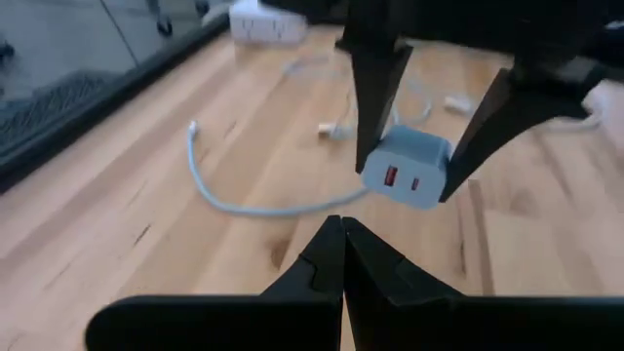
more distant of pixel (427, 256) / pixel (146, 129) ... Pixel (146, 129)
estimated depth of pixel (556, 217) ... 24.2 cm
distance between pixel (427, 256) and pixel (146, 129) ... 28.0 cm
